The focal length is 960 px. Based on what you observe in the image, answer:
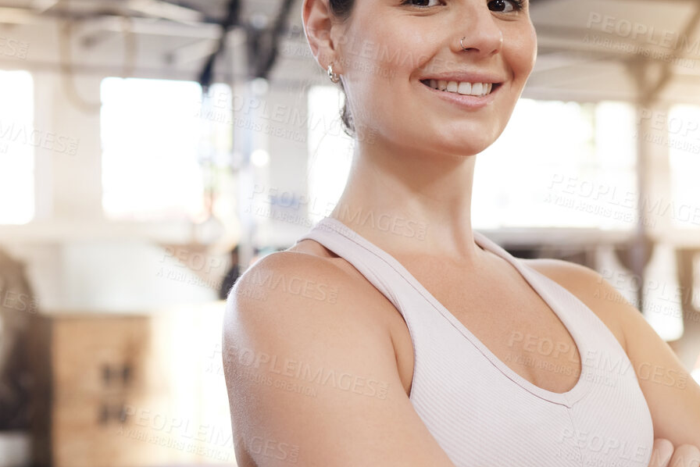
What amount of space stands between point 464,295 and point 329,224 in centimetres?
18

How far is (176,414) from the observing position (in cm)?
731

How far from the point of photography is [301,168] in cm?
890

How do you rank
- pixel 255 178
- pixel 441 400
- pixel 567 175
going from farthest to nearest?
pixel 567 175
pixel 255 178
pixel 441 400

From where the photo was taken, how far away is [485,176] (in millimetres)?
10240

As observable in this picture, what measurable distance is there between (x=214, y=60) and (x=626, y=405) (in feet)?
20.9

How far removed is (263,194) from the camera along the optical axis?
28.9 feet

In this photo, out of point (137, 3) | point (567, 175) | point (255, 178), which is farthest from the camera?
point (567, 175)

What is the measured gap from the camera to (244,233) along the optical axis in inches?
283

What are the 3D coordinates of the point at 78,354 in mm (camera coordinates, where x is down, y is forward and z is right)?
(886, 6897, -1995)

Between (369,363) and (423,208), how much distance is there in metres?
0.29

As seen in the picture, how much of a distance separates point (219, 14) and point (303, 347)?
7000 mm

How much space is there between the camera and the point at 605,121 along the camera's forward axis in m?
11.0

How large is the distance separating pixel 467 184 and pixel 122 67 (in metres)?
7.47

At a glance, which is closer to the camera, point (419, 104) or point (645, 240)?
point (419, 104)

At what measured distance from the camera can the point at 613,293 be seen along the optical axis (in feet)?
4.59

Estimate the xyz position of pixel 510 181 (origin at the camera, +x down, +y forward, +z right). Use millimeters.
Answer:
(-533, 10328, 1658)

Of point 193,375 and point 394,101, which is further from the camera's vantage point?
point 193,375

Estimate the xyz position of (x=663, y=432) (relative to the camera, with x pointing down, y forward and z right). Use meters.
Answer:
(0.25, 1.25, 0.39)

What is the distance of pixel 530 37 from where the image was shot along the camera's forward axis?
3.66ft

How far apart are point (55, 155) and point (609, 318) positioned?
7.09 meters

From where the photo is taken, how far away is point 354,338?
0.95m

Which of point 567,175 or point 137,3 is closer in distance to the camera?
point 137,3
